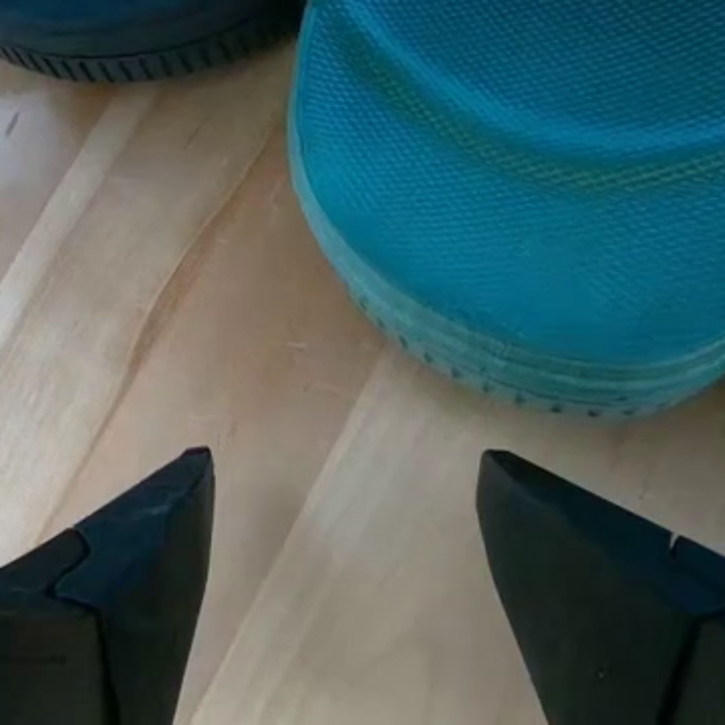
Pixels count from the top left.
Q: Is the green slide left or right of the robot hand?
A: right
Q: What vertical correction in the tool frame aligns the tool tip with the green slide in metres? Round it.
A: up 0.05
